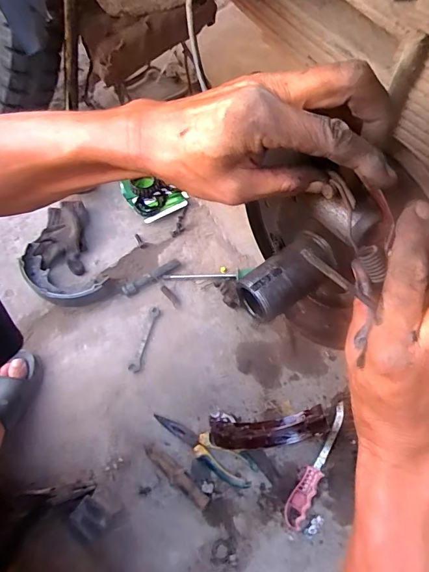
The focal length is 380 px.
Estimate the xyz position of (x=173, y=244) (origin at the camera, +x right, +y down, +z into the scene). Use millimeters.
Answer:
(-89, -92, 842)

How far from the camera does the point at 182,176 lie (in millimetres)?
257

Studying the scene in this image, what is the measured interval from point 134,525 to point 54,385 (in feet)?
0.93

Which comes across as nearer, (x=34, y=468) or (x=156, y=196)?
(x=34, y=468)

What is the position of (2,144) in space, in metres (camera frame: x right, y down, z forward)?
(-0.166, -0.110, 0.299)

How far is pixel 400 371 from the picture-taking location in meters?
0.22

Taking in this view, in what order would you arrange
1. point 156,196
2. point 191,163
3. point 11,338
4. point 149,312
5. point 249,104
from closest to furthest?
point 249,104 → point 191,163 → point 11,338 → point 149,312 → point 156,196

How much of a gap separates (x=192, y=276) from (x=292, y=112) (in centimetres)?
59.4

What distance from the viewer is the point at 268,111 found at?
212 millimetres

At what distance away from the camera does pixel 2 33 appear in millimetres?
666

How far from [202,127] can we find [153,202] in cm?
65.9

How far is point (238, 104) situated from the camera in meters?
0.21

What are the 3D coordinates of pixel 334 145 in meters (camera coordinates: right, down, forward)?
(0.068, -0.079, 0.216)

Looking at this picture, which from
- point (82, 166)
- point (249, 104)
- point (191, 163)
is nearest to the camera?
point (249, 104)

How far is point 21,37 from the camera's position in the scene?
306 mm

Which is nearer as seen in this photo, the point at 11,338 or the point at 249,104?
the point at 249,104

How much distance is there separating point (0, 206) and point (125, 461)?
0.49 meters

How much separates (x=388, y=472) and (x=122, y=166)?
0.27 meters

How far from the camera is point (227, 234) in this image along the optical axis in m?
0.83

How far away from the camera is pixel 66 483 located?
642 millimetres

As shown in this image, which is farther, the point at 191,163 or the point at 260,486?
the point at 260,486

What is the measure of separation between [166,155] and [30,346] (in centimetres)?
63.8

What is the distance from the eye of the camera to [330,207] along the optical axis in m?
0.27
